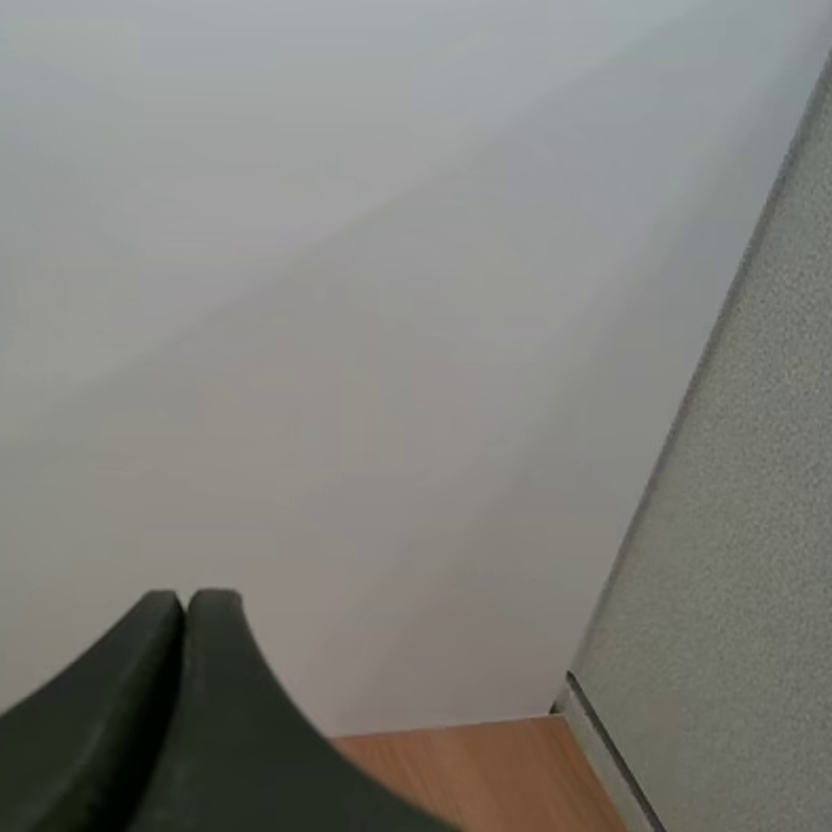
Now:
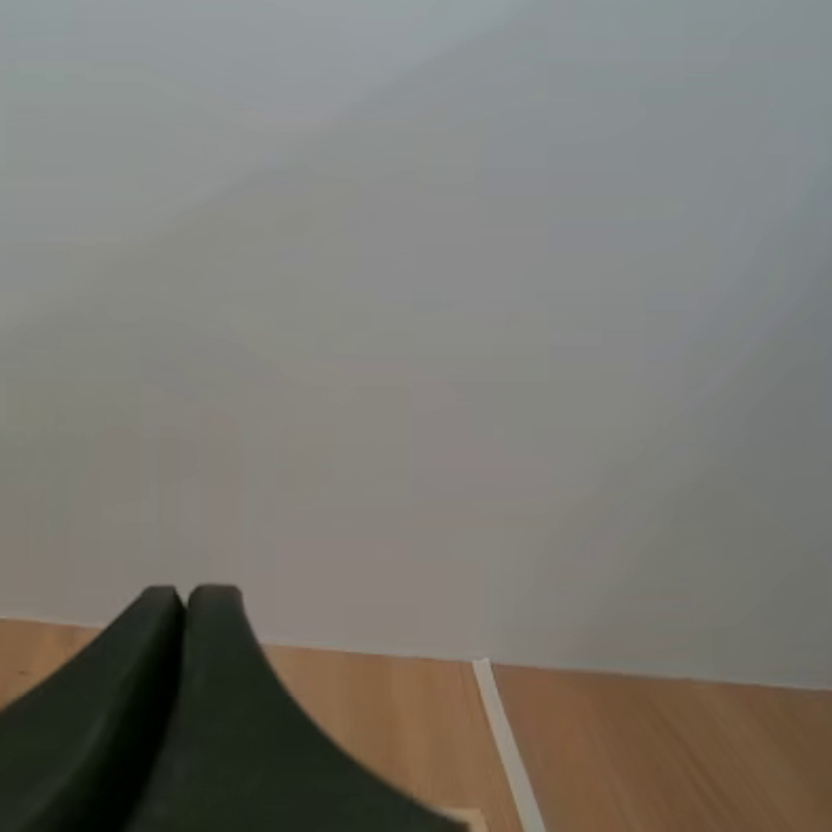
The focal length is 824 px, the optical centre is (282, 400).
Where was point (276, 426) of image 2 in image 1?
[65, 613]
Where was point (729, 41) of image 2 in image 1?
[439, 300]
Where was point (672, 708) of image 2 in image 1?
[414, 760]
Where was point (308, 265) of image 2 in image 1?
[76, 497]
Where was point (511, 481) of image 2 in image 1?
[277, 624]
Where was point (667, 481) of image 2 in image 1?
[406, 607]
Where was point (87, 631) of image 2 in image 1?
out of view
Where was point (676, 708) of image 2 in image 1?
[417, 760]
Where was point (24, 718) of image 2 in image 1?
on the gripper
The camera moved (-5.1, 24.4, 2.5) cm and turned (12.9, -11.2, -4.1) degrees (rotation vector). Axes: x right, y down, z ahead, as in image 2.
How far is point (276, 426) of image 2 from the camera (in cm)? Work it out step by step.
Match in image 1: (65, 613)
Lens distortion: small
With the camera's turn undone = (65, 613) rotated by (-12.9, 11.2, 4.1) degrees = (198, 804)
Shift in y = 804 - 426 = 378 px
Pixels from centre = 804 - 400 = 404 px
Depth = (focal length × move down - pixels from centre × move ahead) / shift = (824 × 24.4 - 404 × 2.5) / 378 = (20105.6 - 1010) / 378 = 19095.6 / 378 = 50.5 cm
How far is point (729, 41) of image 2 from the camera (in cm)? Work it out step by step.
Match in image 1: (439, 300)
Lens distortion: small
With the camera's turn undone = (439, 300) rotated by (-12.9, 11.2, 4.1) degrees = (616, 505)
Shift in y = 505 - 41 = 464 px
Pixels from centre = 505 - 400 = 105 px
Depth = (focal length × move down - pixels from centre × move ahead) / shift = (824 × 24.4 - 105 × 2.5) / 464 = (20105.6 - 262.5) / 464 = 19843.1 / 464 = 42.8 cm
